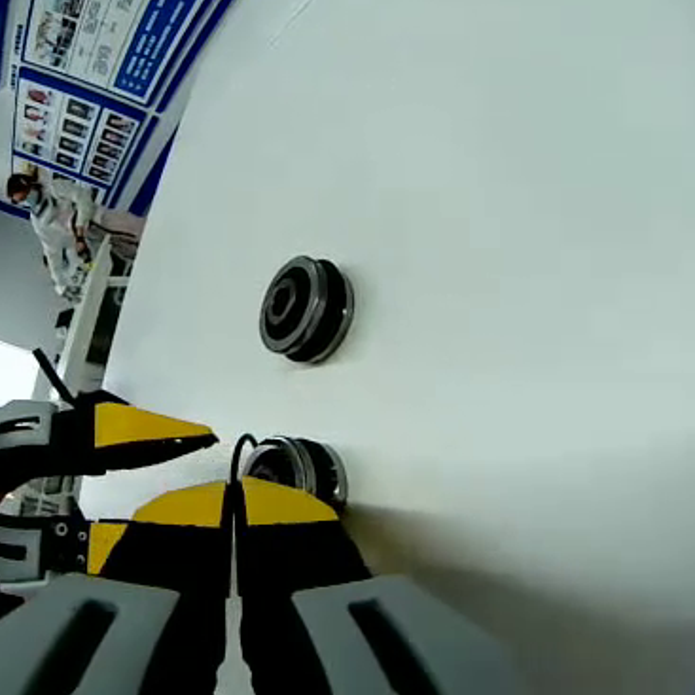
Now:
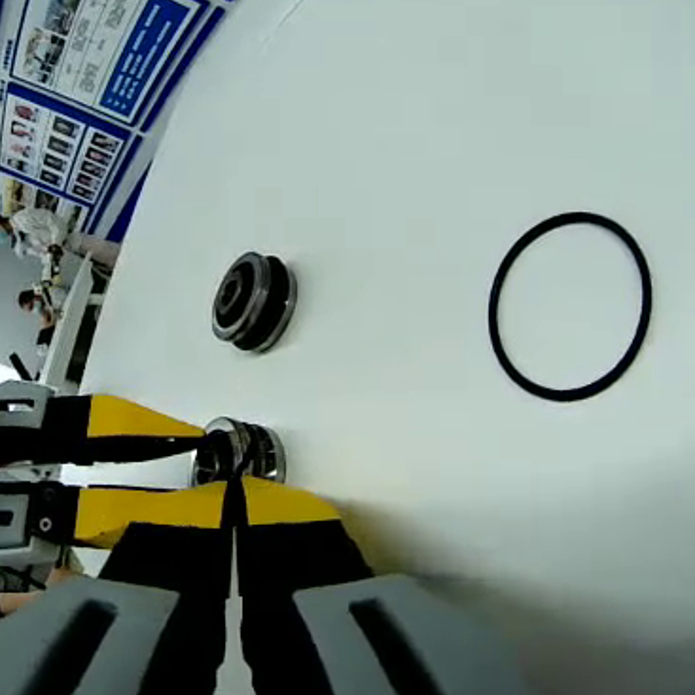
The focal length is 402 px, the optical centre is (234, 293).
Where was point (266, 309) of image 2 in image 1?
[323, 320]
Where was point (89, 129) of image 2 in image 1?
[104, 111]
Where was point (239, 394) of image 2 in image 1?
[296, 409]
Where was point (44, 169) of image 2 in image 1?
[60, 152]
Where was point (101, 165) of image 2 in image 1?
[117, 147]
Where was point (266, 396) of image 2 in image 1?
[325, 411]
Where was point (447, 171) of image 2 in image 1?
[517, 187]
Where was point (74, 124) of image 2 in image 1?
[89, 106]
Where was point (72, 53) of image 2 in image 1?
[84, 36]
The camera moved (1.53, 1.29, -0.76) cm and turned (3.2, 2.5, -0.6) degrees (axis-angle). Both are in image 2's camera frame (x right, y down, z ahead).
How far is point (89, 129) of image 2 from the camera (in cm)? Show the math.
Match in image 1: (104, 111)
Lens distortion: too large to triangulate
Estimated depth ≈ 266.6 cm
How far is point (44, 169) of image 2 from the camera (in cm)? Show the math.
Match in image 1: (60, 152)
Lens distortion: too large to triangulate
Estimated depth ≈ 306.9 cm
